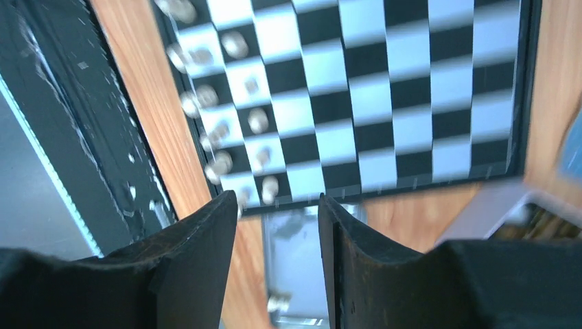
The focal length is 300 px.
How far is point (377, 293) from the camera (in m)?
0.055
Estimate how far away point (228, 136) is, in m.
0.292
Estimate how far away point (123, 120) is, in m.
0.317
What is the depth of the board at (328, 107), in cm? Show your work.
Physical size ≈ 30.1 cm
Edge pixels: (199, 107), (528, 107)
Apparent size = 528 - 199 = 329 px
Depth = focal length * physical size / apparent size = 300 * 30.1 / 329 = 27.4 cm
